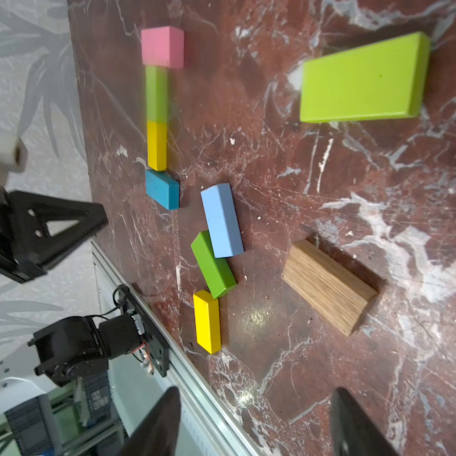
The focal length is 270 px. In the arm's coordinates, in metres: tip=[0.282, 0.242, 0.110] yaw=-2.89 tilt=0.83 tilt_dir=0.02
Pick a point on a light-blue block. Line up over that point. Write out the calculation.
Light-blue block: pixel (216, 197)
Where the gripper would land: (376, 302)
Gap right in the picture ~ -0.145 m
Gap up in the picture ~ 0.042 m
Picture right, in the arm's axes = (cos(yaw), sin(yaw)) = (cos(-2.89), sin(-2.89)) = (-0.969, -0.249)
Picture up, in the arm's axes = (-sin(yaw), cos(yaw)) = (0.249, -0.969)
Move = gap right * picture right + gap up * picture up = -0.145 * (-0.969, -0.249) + 0.042 * (0.249, -0.969) = (0.151, -0.005) m
Goal = tip + move = (0.282, 0.242) + (0.151, -0.005) = (0.433, 0.237) m
Length of the move = sqrt(0.151**2 + (-0.005)**2) = 0.151 m
Lined up to begin with (within 0.02 m)? 0.151 >= 0.02, so no
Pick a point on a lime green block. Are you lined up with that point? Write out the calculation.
Lime green block: pixel (363, 83)
Where the gripper would land: (376, 302)
Gap right in the picture ~ -0.017 m
Gap up in the picture ~ 0.108 m
Picture right, in the arm's axes = (cos(yaw), sin(yaw)) = (cos(-2.89), sin(-2.89)) = (-0.969, -0.249)
Picture up, in the arm's axes = (-sin(yaw), cos(yaw)) = (0.249, -0.969)
Move = gap right * picture right + gap up * picture up = -0.017 * (-0.969, -0.249) + 0.108 * (0.249, -0.969) = (0.043, -0.100) m
Goal = tip + move = (0.282, 0.242) + (0.043, -0.100) = (0.325, 0.142) m
Length of the move = sqrt(0.043**2 + (-0.100)**2) = 0.109 m
Lined up (within 0.02 m)? 0.109 >= 0.02, so no
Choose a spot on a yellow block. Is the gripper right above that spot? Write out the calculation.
Yellow block: pixel (205, 303)
Where the gripper would land: (376, 302)
Gap right in the picture ~ -0.174 m
Gap up in the picture ~ -0.067 m
Picture right, in the arm's axes = (cos(yaw), sin(yaw)) = (cos(-2.89), sin(-2.89)) = (-0.969, -0.249)
Picture up, in the arm's axes = (-sin(yaw), cos(yaw)) = (0.249, -0.969)
Move = gap right * picture right + gap up * picture up = -0.174 * (-0.969, -0.249) + (-0.067) * (0.249, -0.969) = (0.152, 0.108) m
Goal = tip + move = (0.282, 0.242) + (0.152, 0.108) = (0.434, 0.350) m
Length of the move = sqrt(0.152**2 + 0.108**2) = 0.186 m
Lined up (within 0.02 m)? 0.186 >= 0.02, so no
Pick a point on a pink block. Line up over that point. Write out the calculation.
Pink block: pixel (164, 39)
Where the gripper would land: (376, 302)
Gap right in the picture ~ -0.212 m
Gap up in the picture ~ 0.171 m
Picture right, in the arm's axes = (cos(yaw), sin(yaw)) = (cos(-2.89), sin(-2.89)) = (-0.969, -0.249)
Picture up, in the arm's axes = (-sin(yaw), cos(yaw)) = (0.249, -0.969)
Move = gap right * picture right + gap up * picture up = -0.212 * (-0.969, -0.249) + 0.171 * (0.249, -0.969) = (0.248, -0.113) m
Goal = tip + move = (0.282, 0.242) + (0.248, -0.113) = (0.530, 0.129) m
Length of the move = sqrt(0.248**2 + (-0.113)**2) = 0.273 m
Lined up to begin with (within 0.02 m)? 0.273 >= 0.02, so no
